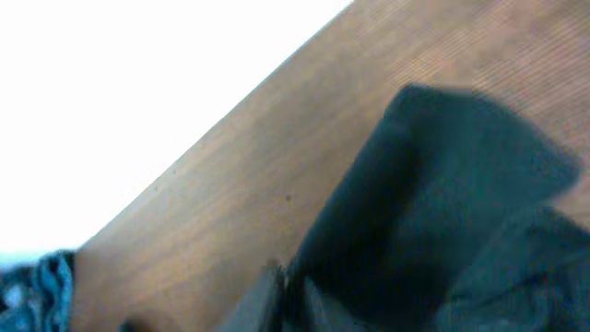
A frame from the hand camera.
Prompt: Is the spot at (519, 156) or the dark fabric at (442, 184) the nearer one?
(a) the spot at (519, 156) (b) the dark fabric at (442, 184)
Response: a

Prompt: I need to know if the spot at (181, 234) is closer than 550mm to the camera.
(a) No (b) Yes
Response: b

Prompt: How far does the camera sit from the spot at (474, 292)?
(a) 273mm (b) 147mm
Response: b

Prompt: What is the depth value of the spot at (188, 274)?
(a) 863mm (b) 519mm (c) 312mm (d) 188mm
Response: c

